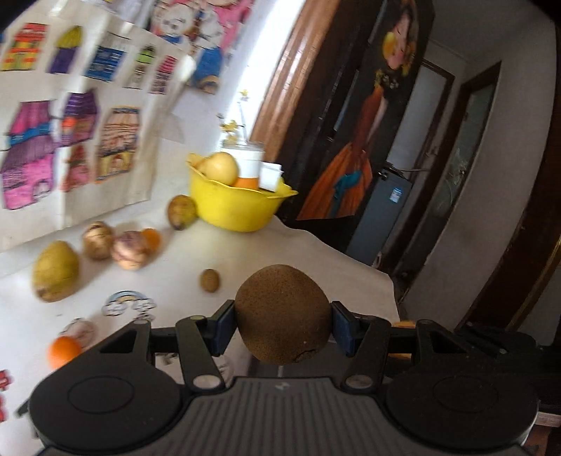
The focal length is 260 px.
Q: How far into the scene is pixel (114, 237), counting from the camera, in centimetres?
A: Approximately 28.1 centimetres.
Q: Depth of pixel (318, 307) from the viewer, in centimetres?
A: Approximately 12.9 centimetres.
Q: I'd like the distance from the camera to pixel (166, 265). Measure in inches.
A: Approximately 12.5 inches.
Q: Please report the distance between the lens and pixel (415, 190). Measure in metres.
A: Approximately 2.155 metres.
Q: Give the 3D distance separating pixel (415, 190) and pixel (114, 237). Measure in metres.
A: Approximately 2.413 metres.
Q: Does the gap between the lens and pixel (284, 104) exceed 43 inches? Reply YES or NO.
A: NO.
